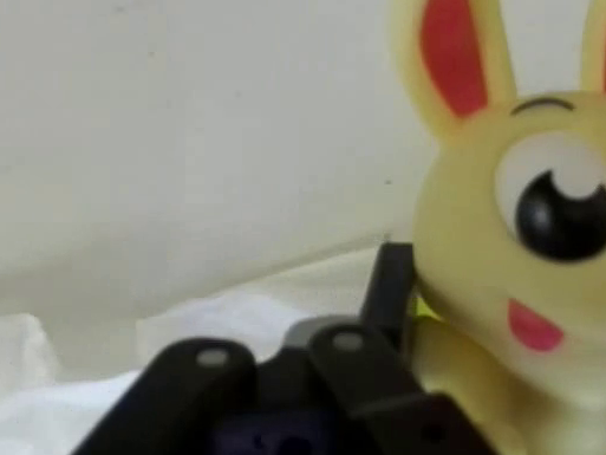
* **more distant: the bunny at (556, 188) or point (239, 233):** point (239, 233)
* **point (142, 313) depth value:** 0.228 m
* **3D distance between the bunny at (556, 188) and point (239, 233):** 0.122 m
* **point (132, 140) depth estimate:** 0.222 m
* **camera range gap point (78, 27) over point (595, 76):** 0.060 m
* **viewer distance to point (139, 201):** 0.225 m
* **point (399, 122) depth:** 0.252 m
